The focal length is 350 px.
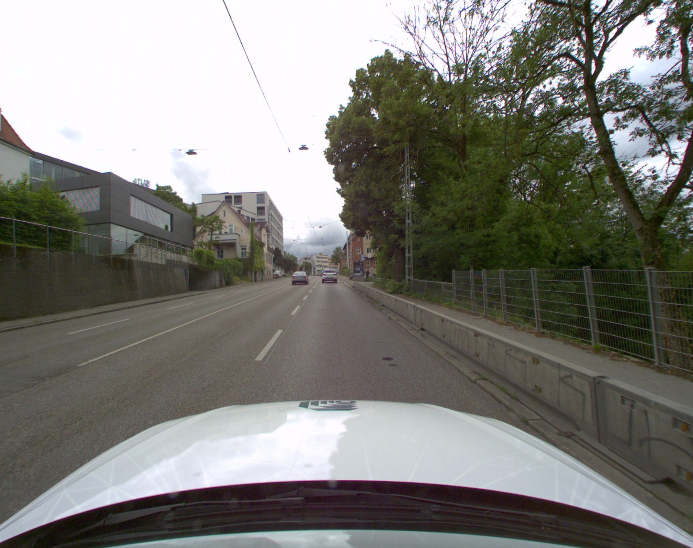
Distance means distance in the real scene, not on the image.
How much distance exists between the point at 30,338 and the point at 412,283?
50.9 ft

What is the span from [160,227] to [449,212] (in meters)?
31.8

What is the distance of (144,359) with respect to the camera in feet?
19.7

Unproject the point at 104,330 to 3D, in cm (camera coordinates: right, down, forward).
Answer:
(-679, 157, 939)

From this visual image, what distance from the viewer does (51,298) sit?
14131 mm

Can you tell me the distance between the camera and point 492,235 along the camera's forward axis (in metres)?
15.2

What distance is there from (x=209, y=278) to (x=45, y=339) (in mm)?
32893

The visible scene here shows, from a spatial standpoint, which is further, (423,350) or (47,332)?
(47,332)

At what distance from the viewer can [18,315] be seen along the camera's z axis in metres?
12.4

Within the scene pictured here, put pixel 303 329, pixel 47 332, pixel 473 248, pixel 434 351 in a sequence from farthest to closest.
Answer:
pixel 473 248, pixel 47 332, pixel 303 329, pixel 434 351

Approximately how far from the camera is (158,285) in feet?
77.8

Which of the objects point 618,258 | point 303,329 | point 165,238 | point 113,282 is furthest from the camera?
point 165,238

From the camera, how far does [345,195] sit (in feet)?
78.4

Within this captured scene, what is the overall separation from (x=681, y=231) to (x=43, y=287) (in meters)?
22.0

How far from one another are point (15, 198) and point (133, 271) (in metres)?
6.87

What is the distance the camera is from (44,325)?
38.1 ft

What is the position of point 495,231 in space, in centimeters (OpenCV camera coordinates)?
(559, -158, 1361)

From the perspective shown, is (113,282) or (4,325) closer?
(4,325)

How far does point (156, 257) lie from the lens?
26.1 metres

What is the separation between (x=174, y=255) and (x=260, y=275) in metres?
31.0

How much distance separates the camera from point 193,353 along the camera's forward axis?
6.30 m

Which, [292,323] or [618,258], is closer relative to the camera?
[292,323]

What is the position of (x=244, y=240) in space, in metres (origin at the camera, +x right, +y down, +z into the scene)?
(-17.32, -5.56, 57.87)
